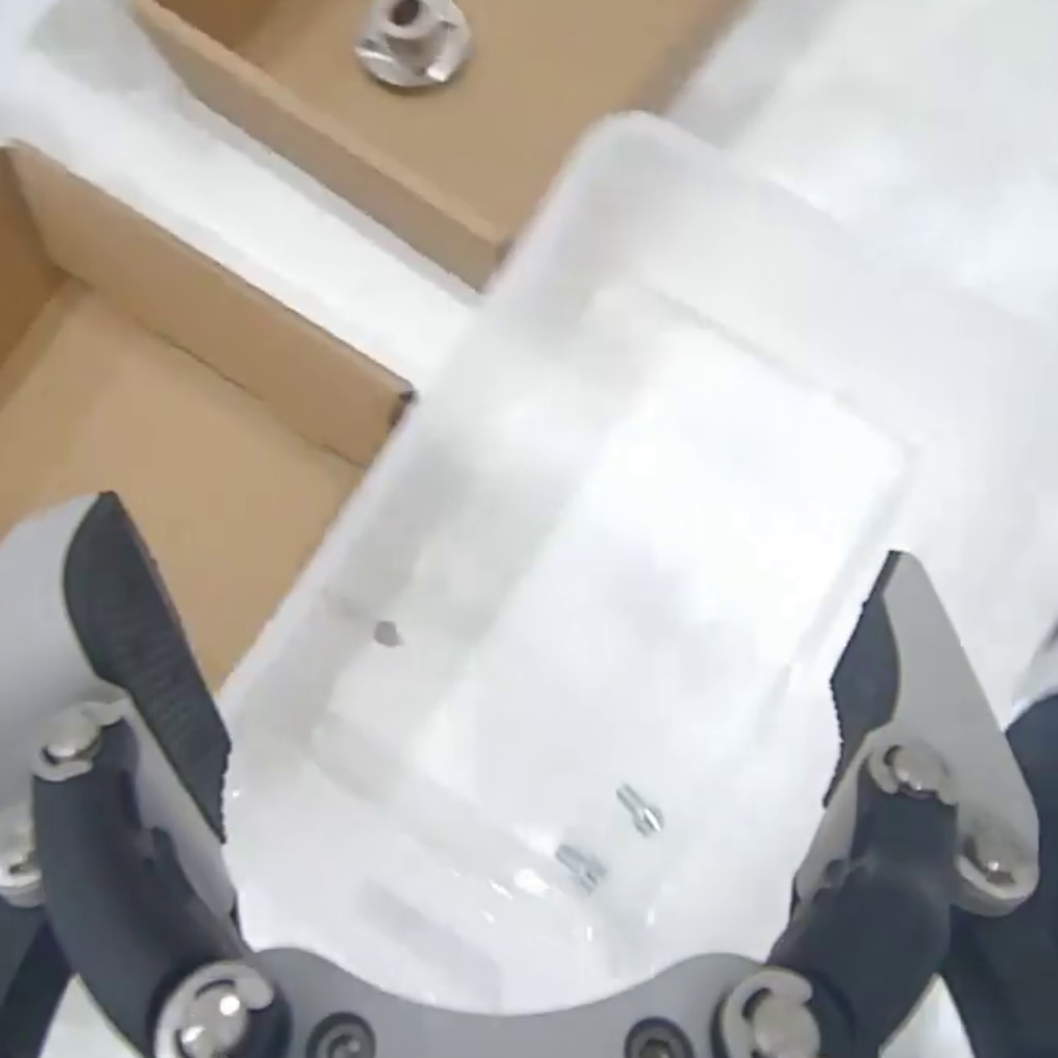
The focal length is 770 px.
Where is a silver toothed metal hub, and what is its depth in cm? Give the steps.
Pixel: (415, 42)
Edges: (366, 20), (466, 58)
Apparent size = sqrt((466 - 366)**2 + (58 - 20)**2) = 107 px
Actual size ~ 5.3 cm
Depth = focal length * actual size / apparent size = 770 * 5.3 / 107 = 38.1 cm
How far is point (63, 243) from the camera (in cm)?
36.0
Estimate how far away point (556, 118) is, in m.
0.367
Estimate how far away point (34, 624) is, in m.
0.095
